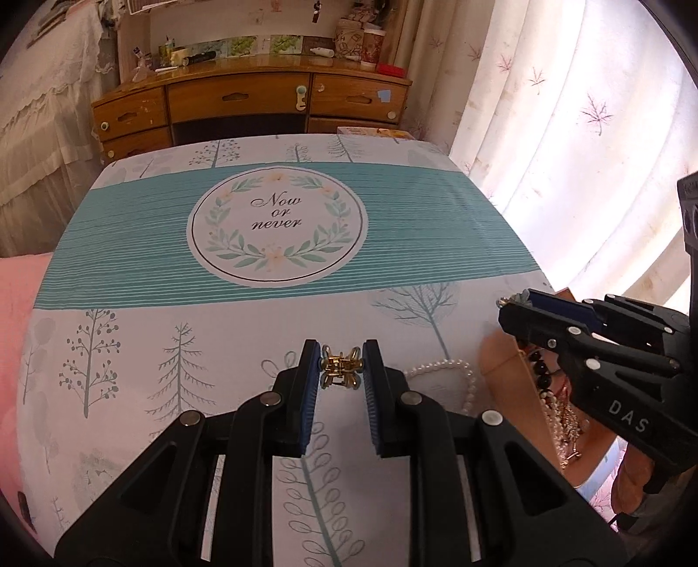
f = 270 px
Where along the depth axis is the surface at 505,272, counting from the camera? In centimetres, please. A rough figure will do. Around 29 cm
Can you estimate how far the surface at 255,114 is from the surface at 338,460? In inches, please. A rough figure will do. Around 37 in
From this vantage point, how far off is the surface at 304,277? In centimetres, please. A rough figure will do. Around 24 cm
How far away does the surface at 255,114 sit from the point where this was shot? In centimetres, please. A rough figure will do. Around 76 cm
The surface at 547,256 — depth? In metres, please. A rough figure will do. Around 0.42 m
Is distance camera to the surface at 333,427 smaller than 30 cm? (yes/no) Yes
